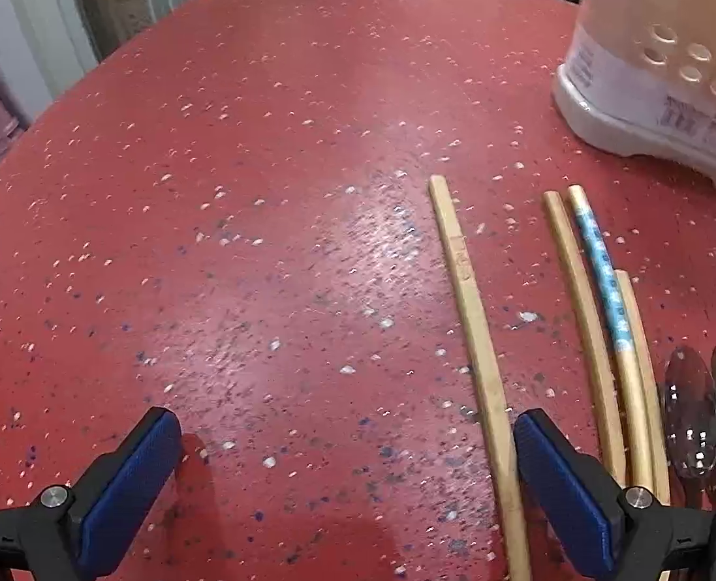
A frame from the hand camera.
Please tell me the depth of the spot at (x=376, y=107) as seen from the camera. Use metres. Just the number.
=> 0.205
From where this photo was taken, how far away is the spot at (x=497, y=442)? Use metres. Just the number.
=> 0.108
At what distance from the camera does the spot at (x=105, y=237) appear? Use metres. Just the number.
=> 0.158
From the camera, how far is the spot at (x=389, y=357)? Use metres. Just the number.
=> 0.127
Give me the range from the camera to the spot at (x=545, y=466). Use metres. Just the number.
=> 0.087
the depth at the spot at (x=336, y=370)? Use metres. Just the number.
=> 0.125
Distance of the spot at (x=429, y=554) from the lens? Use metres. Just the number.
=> 0.094
